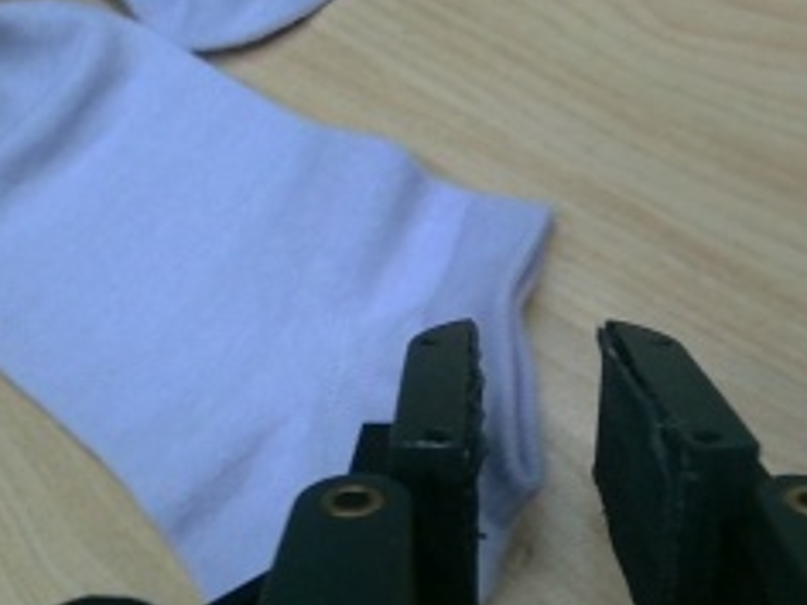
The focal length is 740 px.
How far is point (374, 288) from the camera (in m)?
0.14
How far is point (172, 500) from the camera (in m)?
0.13
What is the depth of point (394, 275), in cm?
14.0
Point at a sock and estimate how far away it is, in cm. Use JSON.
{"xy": [189, 254], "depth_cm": 15.3}
